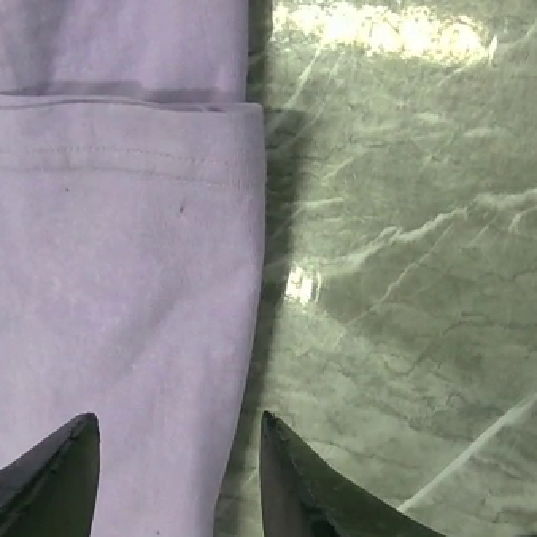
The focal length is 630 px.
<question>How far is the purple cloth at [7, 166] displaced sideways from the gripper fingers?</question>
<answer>left: 6.3 cm</answer>
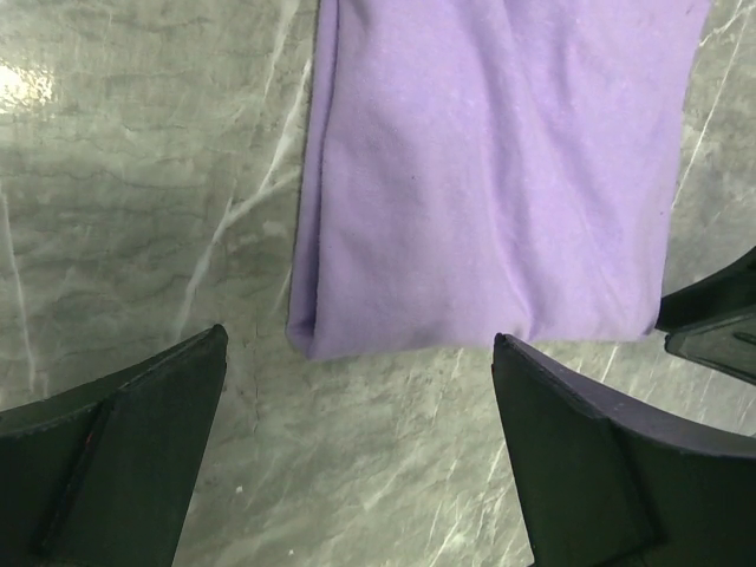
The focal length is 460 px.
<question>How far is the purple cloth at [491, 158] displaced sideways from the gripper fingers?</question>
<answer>right: 5.1 cm</answer>
